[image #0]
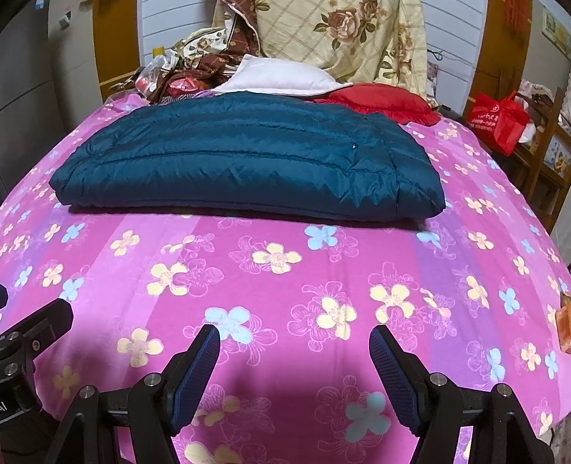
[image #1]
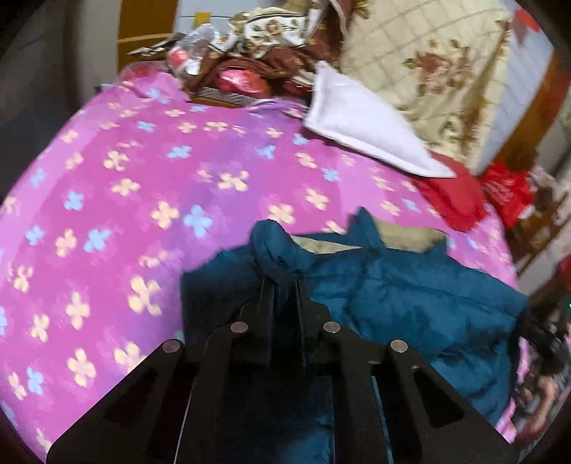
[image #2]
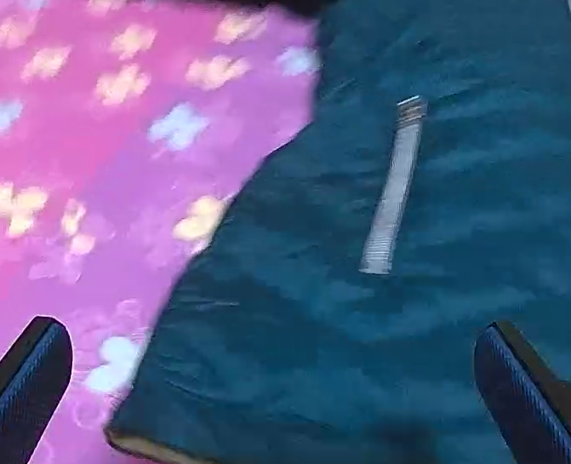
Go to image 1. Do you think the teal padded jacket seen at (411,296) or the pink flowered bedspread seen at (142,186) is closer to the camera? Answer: the teal padded jacket
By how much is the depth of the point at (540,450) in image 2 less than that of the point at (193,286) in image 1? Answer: 107 millimeters
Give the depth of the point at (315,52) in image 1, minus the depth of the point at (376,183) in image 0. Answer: 279 millimeters
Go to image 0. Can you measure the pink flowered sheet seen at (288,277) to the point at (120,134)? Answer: 354 millimeters
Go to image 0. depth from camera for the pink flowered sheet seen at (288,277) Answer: 224 millimeters
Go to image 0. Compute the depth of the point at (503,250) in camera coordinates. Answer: 270 millimeters
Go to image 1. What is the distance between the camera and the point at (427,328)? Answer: 159 millimeters
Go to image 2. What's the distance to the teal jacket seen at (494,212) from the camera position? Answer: 275 millimeters
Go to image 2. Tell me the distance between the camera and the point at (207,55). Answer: 410 millimeters
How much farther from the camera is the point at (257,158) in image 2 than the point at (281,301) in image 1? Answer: 225 millimeters
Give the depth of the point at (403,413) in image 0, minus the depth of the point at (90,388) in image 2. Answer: -170 millimeters
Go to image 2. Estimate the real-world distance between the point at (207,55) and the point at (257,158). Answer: 131 millimeters
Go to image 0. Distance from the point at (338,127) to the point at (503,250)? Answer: 307 millimeters
